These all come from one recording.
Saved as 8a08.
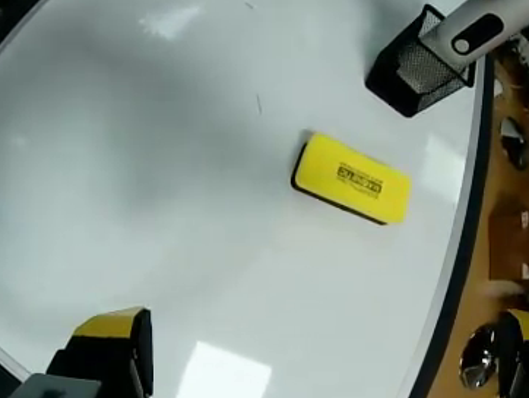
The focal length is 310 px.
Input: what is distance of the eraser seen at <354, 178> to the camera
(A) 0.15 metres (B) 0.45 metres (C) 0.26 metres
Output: C
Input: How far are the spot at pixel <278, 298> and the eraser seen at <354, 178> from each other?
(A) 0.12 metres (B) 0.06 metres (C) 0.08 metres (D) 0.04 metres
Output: A
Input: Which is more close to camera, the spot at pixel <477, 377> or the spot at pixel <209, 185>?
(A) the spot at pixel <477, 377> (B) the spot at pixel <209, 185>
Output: B
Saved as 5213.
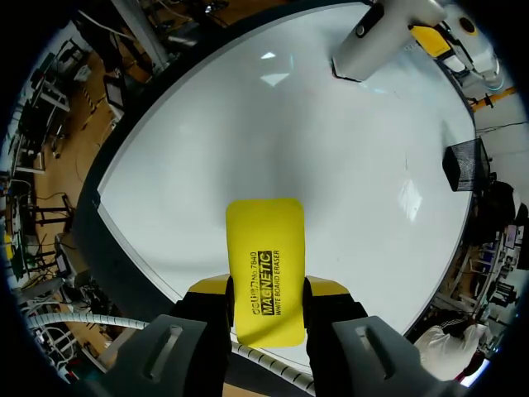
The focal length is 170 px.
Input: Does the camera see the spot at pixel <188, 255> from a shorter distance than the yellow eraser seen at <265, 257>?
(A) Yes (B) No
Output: B
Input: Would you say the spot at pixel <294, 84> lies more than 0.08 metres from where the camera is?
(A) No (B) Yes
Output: B
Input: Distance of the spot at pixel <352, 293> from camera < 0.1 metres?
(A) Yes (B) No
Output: B
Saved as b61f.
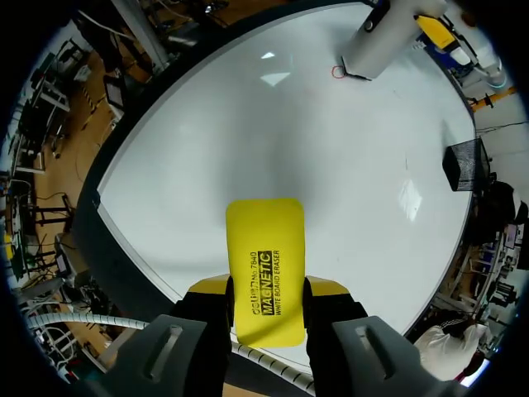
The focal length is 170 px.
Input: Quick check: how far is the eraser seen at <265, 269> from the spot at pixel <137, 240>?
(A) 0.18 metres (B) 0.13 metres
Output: A
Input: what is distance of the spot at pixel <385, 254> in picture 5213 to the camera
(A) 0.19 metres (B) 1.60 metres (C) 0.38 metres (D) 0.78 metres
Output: A
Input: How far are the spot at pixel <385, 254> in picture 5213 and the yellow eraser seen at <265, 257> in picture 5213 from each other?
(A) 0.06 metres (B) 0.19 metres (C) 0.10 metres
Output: B
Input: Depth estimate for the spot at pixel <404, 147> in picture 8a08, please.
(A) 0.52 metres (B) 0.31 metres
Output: B
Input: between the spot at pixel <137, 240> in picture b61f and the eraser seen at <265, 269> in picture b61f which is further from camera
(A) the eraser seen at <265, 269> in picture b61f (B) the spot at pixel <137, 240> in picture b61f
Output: B
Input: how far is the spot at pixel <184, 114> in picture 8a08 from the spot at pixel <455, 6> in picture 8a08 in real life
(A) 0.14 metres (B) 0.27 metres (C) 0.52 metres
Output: C
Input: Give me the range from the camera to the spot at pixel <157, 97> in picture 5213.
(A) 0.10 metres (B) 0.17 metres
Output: B
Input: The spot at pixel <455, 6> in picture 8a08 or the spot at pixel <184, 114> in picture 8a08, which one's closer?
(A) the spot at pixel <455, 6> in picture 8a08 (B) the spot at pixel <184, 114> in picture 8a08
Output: B
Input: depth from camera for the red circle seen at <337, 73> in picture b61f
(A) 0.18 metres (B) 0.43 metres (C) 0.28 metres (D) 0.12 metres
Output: A
